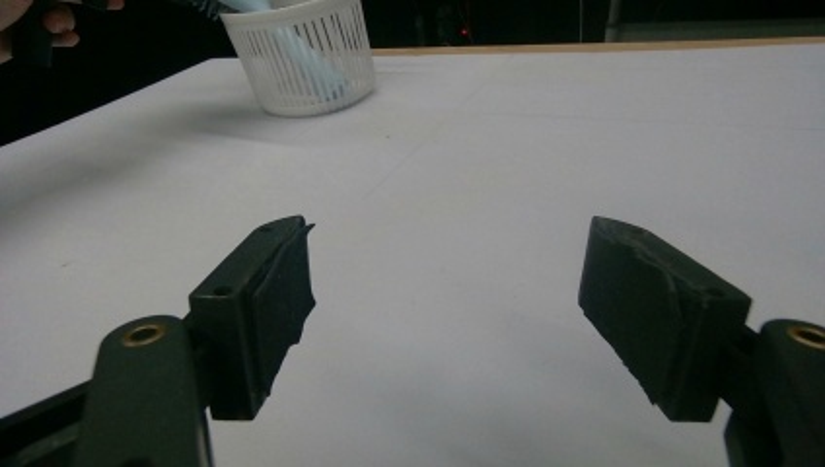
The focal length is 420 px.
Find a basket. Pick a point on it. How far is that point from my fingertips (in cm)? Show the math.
Where the fingertips would meet: pixel (445, 258), depth ≈ 11.2 cm
Basket: pixel (302, 51), depth ≈ 34.8 cm
Forward = object depth − fingertip depth = 34.8 − 11.2 = 23.6 cm
Right of the fingertips ≈ -9.9 cm
Down from the fingertips ≈ -15.7 cm
Straight-line distance = √(forward² + right² + down²) = √(23.6² + (-9.9)² + (-15.7)²) = 30.0 cm
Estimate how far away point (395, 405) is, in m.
0.15
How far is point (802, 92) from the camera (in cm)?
27.8
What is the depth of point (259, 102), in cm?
41.3
